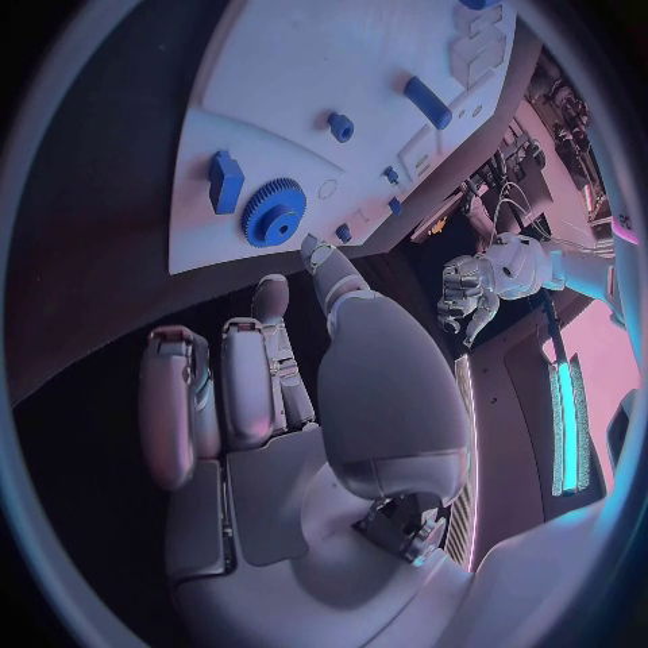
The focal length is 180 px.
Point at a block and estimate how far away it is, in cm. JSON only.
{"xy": [226, 180], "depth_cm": 7.3}
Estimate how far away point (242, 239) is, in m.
0.156
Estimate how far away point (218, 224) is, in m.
0.122
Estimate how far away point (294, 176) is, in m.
0.130
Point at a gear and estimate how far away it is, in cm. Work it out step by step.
Position in the image: (274, 212)
Endpoints: (247, 240), (299, 188)
Size in the image = √((299 − 247)² + (240 − 188)²) = 74 px
Actual size ≈ 5.5 cm
Depth = focal length × actual size ÷ size in the image = 180 × 5.5 ÷ 74 = 13.4 cm
